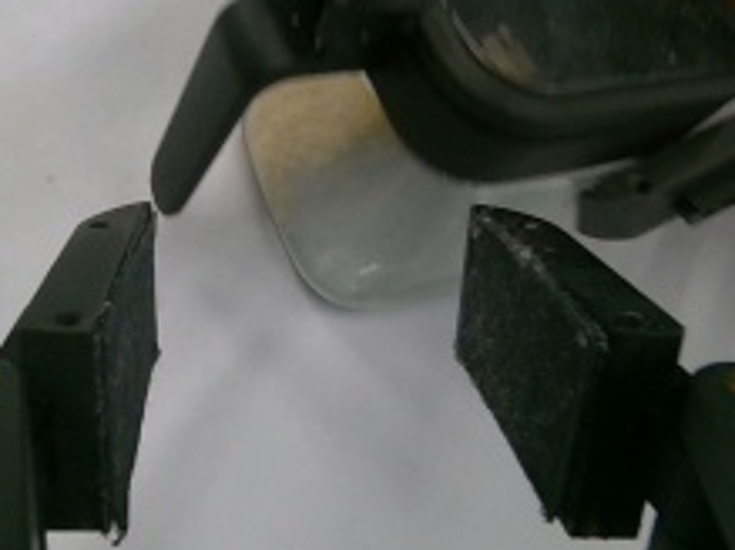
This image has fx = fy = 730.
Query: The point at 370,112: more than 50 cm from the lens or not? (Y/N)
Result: N.
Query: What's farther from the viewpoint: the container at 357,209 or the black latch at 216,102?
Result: The container.
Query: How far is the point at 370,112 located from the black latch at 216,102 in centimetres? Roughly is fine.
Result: About 9 cm.
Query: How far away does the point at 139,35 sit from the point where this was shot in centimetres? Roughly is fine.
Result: About 21 cm.
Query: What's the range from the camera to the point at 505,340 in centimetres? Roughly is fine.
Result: About 10 cm.
